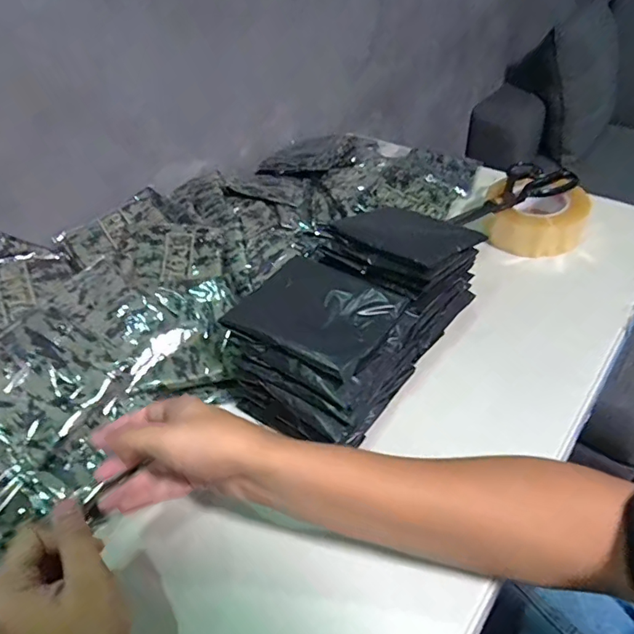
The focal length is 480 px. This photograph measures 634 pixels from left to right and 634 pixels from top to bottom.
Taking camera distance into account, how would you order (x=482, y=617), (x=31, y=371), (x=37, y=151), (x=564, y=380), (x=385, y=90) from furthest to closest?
(x=385, y=90)
(x=564, y=380)
(x=37, y=151)
(x=31, y=371)
(x=482, y=617)

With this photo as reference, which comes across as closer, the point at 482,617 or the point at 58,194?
the point at 482,617

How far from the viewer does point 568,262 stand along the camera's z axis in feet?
2.08

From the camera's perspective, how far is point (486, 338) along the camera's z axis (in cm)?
76.4

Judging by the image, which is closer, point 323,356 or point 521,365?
point 323,356

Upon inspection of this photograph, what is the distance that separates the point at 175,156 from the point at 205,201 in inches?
4.02

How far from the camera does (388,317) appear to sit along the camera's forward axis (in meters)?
0.46

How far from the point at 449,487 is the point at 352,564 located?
0.11 meters

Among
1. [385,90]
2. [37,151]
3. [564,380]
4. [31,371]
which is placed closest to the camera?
[31,371]

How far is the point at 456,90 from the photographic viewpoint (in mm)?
1321

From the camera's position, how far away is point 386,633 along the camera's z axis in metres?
0.35

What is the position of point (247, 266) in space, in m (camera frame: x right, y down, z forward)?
(-0.088, -0.064, 0.608)

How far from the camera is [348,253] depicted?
494mm

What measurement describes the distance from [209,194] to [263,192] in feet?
0.25

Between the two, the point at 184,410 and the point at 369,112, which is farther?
the point at 369,112

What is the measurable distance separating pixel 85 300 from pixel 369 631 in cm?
41.8

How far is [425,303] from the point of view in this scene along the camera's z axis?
18.77 inches

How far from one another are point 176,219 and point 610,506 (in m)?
0.55

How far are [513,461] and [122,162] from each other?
585 mm

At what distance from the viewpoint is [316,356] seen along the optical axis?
16.33 inches

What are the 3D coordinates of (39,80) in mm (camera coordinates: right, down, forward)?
(-331, -282, 571)

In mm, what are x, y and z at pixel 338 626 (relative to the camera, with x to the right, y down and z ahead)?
(16, 231, 358)

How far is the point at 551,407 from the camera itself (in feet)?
2.56
